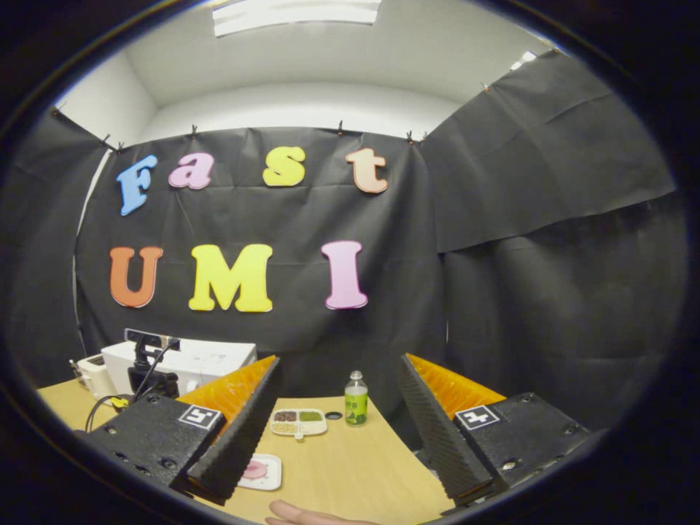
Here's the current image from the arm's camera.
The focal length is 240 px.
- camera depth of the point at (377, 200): 0.962 meters
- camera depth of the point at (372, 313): 0.879 meters
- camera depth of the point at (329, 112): 1.125 meters
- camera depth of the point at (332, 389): 0.790 meters
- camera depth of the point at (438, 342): 0.885 meters
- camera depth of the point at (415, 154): 1.059 meters
